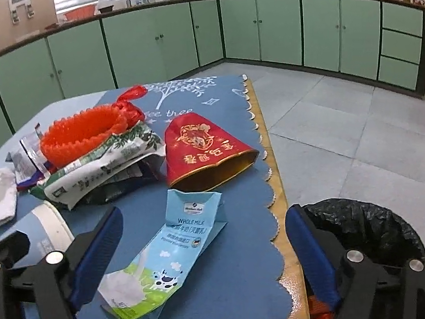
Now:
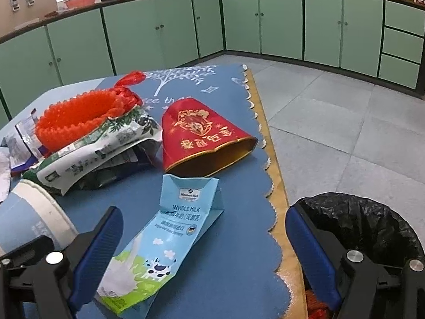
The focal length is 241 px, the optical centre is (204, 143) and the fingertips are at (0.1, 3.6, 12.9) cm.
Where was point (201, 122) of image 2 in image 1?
[203, 137]
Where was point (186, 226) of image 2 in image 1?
[192, 239]
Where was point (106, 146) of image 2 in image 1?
[112, 162]
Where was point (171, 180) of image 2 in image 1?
[175, 195]
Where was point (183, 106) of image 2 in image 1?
[185, 121]
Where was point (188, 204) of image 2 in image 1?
[192, 218]
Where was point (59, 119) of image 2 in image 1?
[63, 135]
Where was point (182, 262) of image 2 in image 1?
[188, 274]
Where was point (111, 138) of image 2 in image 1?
[116, 154]
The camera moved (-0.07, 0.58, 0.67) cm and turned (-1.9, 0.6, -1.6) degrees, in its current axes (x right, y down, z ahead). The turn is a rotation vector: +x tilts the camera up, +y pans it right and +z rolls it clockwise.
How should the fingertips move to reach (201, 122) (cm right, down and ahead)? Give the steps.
Same point in image 1: (203, 137)
Lens distortion: small
With the camera's turn undone = (203, 137) rotated by (1.9, -0.6, 1.6) degrees = (201, 129)
Parallax in y = 129 - 122 = 7 px, too small to triangulate
Estimated depth: about 24.4 cm
Right of the camera = (x - centre x) * depth / focal length = (201 - 204) * 24.4 / 241 = -0.3 cm
Down from the camera = (y - centre y) * depth / focal length = (122 - 143) * 24.4 / 241 = -2.1 cm
From the fingertips = (right, down, depth) - fingertips = (-0.3, -2.1, 24.4) - (0.1, 3.6, 12.9) = (-0.4, -5.7, 11.5) cm
Between the fingers? no
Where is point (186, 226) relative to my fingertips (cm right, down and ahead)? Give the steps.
Same point in image 1: (192, 239)
Lens distortion: small
With the camera's turn undone = (192, 239) rotated by (1.9, -0.6, 1.6) degrees = (187, 230)
Parallax in y = 230 - 226 = 4 px, too small to triangulate
Estimated depth: about 15.7 cm
Right of the camera: about -1.2 cm
Down from the camera: about 5.7 cm
From the fingertips = (right, down, depth) - fingertips = (-1.2, 5.7, 15.7) - (0.1, 3.6, 12.9) = (-1.3, 2.1, 2.8) cm
Between the fingers? no
